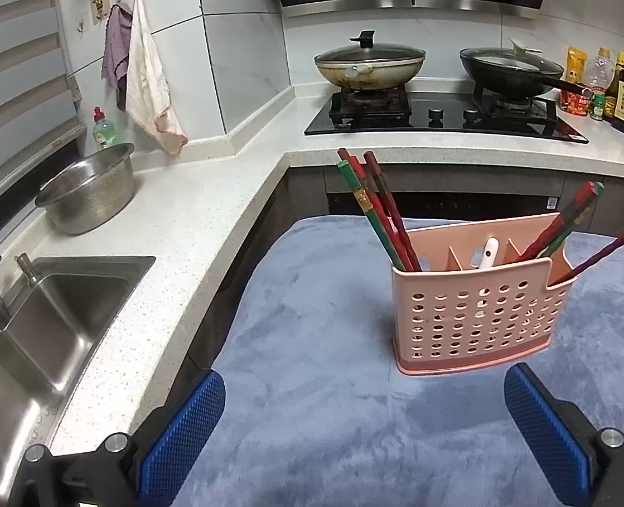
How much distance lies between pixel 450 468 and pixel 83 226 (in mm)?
779

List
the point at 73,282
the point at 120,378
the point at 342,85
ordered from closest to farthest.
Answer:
the point at 120,378 < the point at 73,282 < the point at 342,85

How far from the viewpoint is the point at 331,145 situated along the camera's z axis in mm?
757

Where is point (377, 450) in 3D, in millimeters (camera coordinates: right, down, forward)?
(55, 183, 276)

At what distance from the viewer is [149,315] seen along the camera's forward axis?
40.6cm

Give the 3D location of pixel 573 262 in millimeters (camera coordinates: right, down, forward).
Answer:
(391, 11, 408)

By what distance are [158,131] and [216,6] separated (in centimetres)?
33.1

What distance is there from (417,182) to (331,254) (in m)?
0.36

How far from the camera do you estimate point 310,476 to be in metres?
0.27

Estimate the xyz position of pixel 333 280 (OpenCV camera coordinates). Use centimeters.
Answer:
(2.9, 3.7, 47.8)

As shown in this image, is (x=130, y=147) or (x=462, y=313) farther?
(x=130, y=147)

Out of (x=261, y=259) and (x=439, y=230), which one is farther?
(x=261, y=259)

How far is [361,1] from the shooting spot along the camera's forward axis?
92.1 cm

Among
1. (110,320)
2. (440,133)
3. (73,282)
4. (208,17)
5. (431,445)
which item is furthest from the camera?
(440,133)

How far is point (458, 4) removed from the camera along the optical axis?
2.767 ft

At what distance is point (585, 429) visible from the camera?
0.177ft

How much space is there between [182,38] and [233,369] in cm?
70.7

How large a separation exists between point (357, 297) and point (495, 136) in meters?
0.58

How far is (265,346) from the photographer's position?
408 mm

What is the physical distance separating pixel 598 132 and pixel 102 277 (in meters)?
1.31

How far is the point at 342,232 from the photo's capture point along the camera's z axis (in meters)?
0.57

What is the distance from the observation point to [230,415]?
1.110ft

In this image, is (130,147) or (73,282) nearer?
(73,282)
